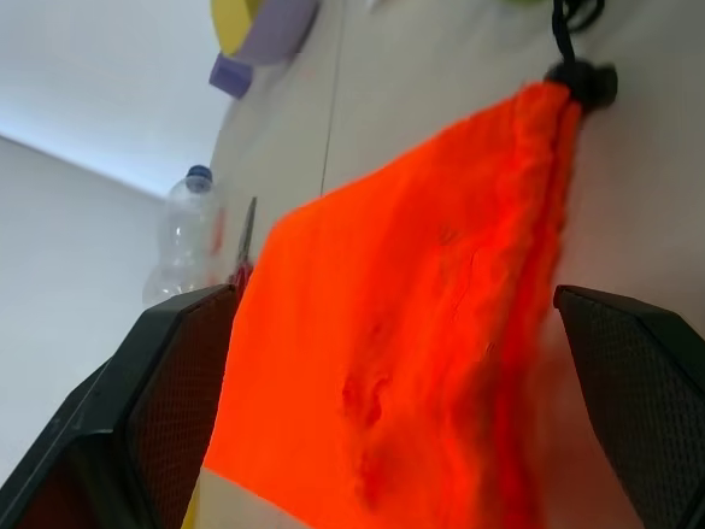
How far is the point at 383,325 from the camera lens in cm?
15.1

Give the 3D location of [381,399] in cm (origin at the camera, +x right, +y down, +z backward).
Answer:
(0.8, 3.8, -13.4)

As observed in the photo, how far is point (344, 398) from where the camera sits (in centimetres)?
14.8

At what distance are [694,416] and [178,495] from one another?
0.073 m

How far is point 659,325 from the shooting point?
0.073 m

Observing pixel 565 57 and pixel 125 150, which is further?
pixel 125 150

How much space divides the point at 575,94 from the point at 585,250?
4.5 cm

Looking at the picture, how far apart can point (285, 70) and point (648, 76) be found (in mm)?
456

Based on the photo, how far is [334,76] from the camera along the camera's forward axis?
36.3 cm

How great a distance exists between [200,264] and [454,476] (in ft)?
1.388

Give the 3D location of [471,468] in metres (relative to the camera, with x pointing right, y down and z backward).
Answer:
(0.025, 0.044, -0.101)

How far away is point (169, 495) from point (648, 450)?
2.80 inches

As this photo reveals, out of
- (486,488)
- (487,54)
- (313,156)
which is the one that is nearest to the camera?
(486,488)

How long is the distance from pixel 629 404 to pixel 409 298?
0.252 feet

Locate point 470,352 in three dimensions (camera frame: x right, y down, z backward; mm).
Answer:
(27, 20, -108)

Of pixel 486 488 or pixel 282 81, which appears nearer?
pixel 486 488

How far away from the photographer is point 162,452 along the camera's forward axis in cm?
6.5

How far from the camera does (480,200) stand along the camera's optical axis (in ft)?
0.439

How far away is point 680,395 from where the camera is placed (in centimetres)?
6.4

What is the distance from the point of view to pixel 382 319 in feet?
0.503

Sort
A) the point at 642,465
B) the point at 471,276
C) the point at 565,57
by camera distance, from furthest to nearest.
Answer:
the point at 565,57, the point at 471,276, the point at 642,465

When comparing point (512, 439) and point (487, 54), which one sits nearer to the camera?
point (512, 439)

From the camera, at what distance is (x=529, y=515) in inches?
4.07
